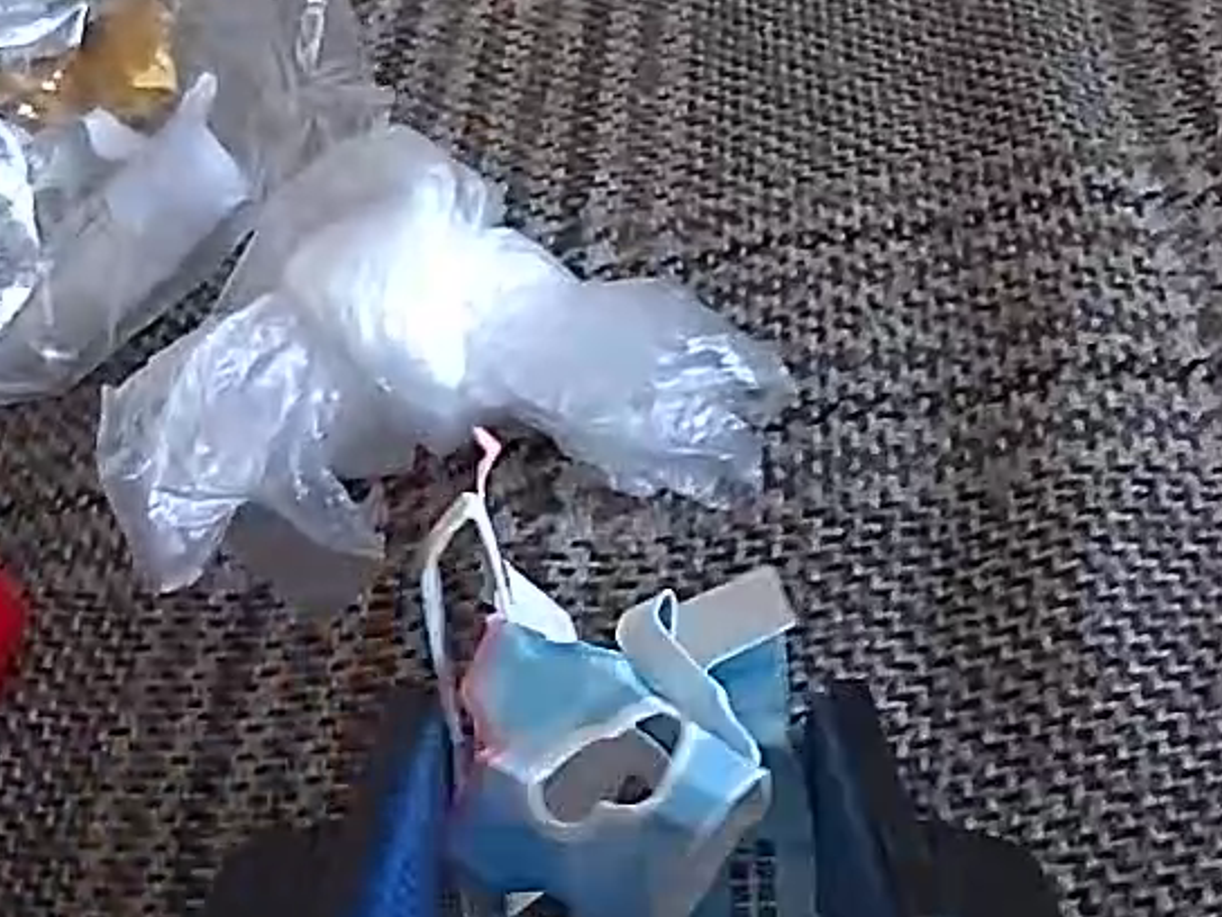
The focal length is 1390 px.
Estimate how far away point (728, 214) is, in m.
0.180
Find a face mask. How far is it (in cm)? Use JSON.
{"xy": [612, 837], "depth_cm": 10.9}
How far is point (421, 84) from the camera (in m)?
0.213
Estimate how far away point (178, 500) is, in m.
0.131
